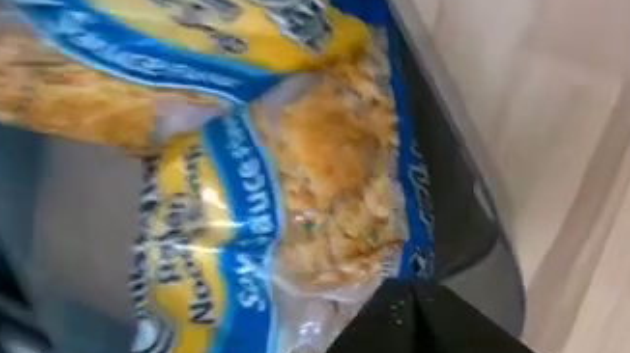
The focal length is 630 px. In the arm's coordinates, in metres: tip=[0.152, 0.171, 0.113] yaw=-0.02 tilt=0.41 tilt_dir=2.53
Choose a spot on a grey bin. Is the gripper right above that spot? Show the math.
Grey bin: pixel (468, 255)
Going straight down, the gripper lands at: (493, 203)
Offset right in the image ~ -0.009 m
Offset up in the image ~ -0.020 m
Image right, in the arm's axes = (cos(yaw), sin(yaw)) = (cos(-0.02), sin(-0.02)) = (1.000, -0.020)
Image up, in the arm's axes = (-sin(yaw), cos(yaw)) = (0.020, 1.000)
Move = offset right * image right + offset up * image up = -0.009 * (1.000, -0.020) + (-0.020) * (0.020, 1.000) = (-0.009, -0.020) m
Target = tip + move = (0.152, 0.171) + (-0.009, -0.020) = (0.143, 0.151) m
Length of the move = sqrt((-0.009)**2 + (-0.020)**2) = 0.022 m
Lined up (within 0.02 m)? 0.022 >= 0.02, so no
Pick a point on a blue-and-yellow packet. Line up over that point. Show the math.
Blue-and-yellow packet: pixel (246, 255)
Going straight down, the gripper lands at: (493, 203)
Offset right in the image ~ -0.067 m
Offset up in the image ~ -0.010 m
Image right, in the arm's axes = (cos(yaw), sin(yaw)) = (cos(-0.02), sin(-0.02)) = (1.000, -0.020)
Image up, in the arm's axes = (-sin(yaw), cos(yaw)) = (0.020, 1.000)
Move = offset right * image right + offset up * image up = -0.067 * (1.000, -0.020) + (-0.010) * (0.020, 1.000) = (-0.067, -0.009) m
Target = tip + move = (0.152, 0.171) + (-0.067, -0.009) = (0.085, 0.162) m
Length of the move = sqrt((-0.067)**2 + (-0.009)**2) = 0.068 m
Lined up before moving (within 0.02 m)? 0.068 >= 0.02, so no
